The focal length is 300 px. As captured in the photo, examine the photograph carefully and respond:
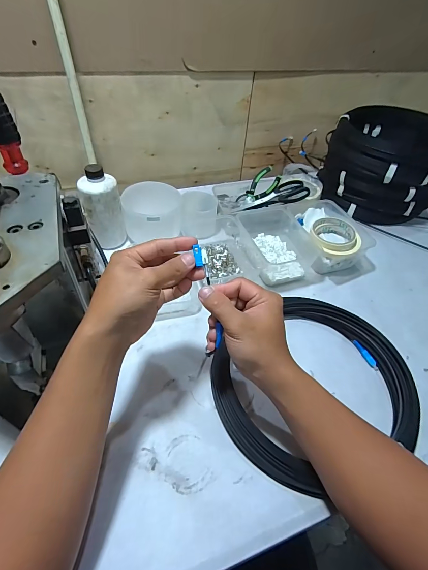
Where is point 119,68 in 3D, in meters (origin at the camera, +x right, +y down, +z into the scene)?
(-0.220, -0.505, 0.691)

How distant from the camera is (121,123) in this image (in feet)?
2.474

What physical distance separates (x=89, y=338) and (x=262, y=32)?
835mm

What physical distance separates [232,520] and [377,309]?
0.429 metres

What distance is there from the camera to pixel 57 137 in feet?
2.397

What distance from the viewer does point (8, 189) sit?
362mm

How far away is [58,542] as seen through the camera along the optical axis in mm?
247

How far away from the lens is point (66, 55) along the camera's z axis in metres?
0.574

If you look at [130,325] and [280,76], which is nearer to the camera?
[130,325]

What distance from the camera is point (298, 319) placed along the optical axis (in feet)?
1.745

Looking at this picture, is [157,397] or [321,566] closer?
[157,397]

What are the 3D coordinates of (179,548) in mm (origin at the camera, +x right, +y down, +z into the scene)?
(-35, 272, 305)

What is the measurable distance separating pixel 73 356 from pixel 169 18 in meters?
0.762

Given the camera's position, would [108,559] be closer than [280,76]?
Yes

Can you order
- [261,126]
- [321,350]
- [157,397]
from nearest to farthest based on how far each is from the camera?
[157,397], [321,350], [261,126]

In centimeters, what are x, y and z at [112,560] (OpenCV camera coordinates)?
(-10.2, 27.6, 29.6)

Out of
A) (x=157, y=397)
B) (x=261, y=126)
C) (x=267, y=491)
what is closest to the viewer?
(x=267, y=491)

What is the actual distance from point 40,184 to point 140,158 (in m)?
0.514

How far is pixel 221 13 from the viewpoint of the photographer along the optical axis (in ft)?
2.188

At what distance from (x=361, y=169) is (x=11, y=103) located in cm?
79.2

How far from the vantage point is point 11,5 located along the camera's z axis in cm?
60.5

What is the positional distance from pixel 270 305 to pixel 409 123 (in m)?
0.720

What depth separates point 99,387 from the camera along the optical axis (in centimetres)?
28.0
